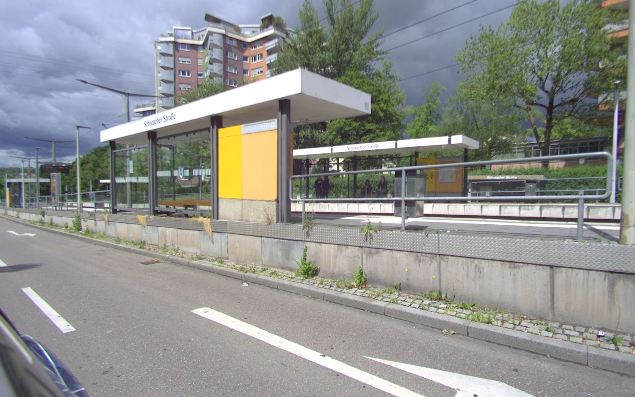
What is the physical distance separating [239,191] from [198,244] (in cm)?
209

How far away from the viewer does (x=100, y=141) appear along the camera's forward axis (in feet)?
41.7

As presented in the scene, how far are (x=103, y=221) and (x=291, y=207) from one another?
34.4 ft

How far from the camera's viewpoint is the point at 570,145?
43.7 metres

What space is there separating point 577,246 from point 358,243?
2660mm

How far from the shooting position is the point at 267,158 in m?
6.53

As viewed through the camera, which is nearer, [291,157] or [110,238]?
[291,157]

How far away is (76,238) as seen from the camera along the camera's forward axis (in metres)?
13.6

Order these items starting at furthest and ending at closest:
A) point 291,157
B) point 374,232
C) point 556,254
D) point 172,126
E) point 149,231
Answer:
point 149,231 → point 172,126 → point 291,157 → point 374,232 → point 556,254

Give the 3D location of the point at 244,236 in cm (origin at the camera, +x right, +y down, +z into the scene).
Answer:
(-143, 79, 696)

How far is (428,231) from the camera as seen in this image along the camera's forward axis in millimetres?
4526

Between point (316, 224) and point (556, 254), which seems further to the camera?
point (316, 224)

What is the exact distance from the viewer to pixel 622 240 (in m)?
3.23

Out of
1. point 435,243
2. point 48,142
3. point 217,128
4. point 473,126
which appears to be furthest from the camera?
point 48,142

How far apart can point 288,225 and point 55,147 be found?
54.0 m

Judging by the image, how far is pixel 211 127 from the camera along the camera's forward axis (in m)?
7.81

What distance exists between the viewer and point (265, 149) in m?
6.53

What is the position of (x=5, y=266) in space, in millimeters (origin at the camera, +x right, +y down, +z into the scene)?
(-7192, 1583, 7726)

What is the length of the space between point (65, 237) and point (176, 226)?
9268 millimetres

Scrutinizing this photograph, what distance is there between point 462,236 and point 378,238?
118cm

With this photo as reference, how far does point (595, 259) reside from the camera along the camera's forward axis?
10.6ft

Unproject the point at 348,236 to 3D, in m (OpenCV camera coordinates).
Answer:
(0.56, 0.60, 5.20)

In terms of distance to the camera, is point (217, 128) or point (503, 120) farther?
point (503, 120)
